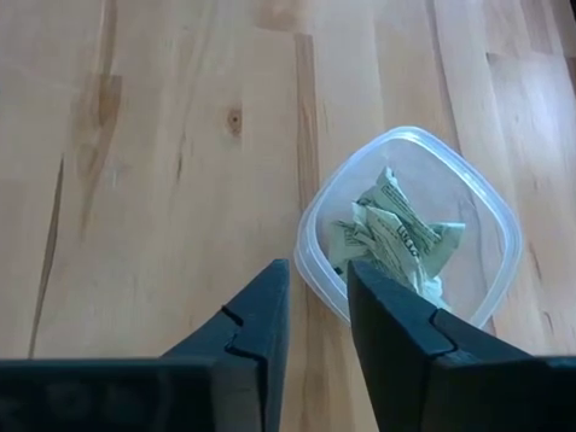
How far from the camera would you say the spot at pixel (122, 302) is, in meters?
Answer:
0.175 m
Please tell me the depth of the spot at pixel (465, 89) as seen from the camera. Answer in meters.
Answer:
0.266 m
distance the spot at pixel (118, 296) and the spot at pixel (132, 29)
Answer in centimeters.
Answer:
14.7 cm
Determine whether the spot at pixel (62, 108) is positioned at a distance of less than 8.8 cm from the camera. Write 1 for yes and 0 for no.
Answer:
0
